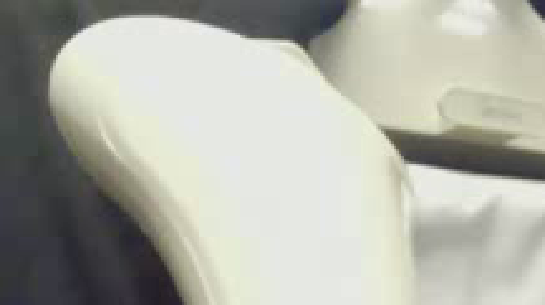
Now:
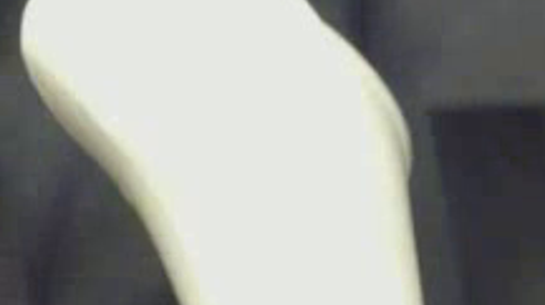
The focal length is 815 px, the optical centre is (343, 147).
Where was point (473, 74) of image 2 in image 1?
out of view
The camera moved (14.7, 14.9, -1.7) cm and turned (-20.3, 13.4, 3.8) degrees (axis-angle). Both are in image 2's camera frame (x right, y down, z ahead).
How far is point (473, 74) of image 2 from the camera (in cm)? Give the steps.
Same point in image 1: out of view, so can't triangulate
Depth by eye ≈ 53.4 cm
